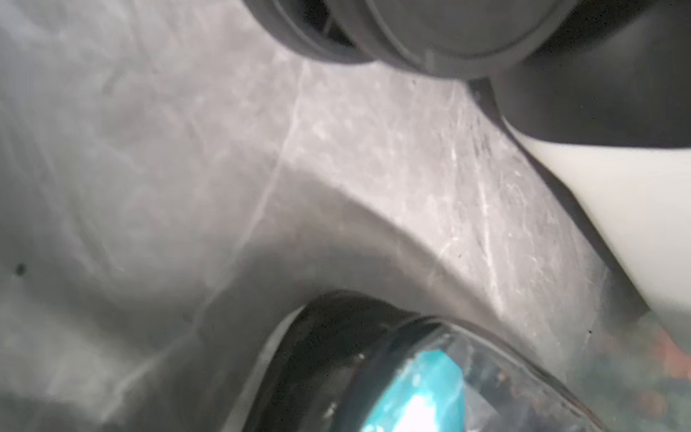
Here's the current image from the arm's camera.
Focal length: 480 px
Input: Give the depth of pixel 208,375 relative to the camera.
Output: Approx. 9.8 cm.
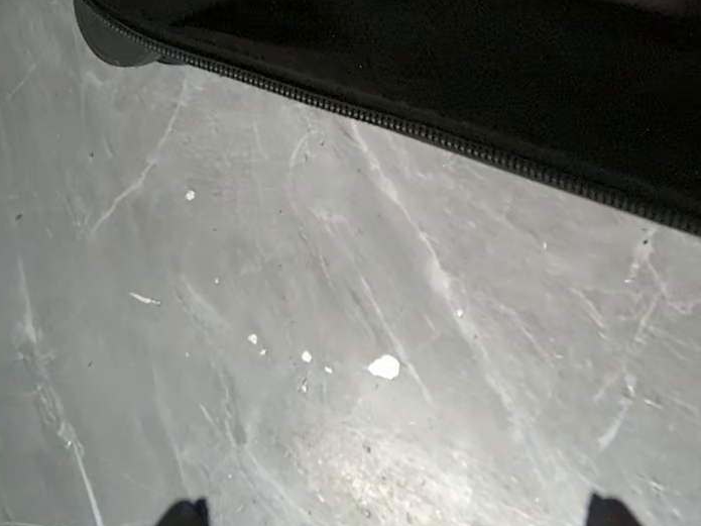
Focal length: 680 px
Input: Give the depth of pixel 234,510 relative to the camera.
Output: Approx. 31.9 cm.
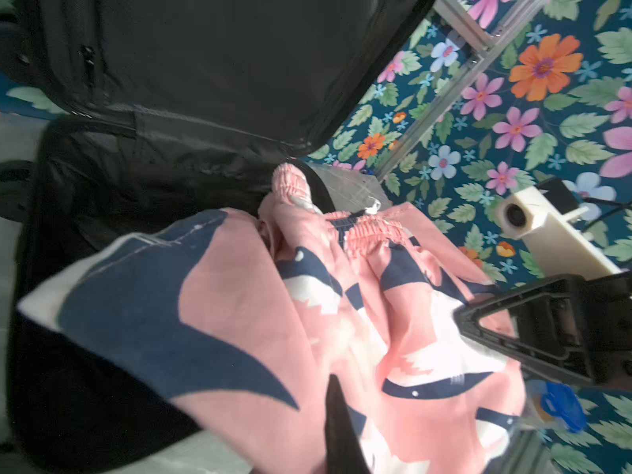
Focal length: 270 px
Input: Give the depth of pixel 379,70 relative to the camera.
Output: Approx. 38.1 cm.
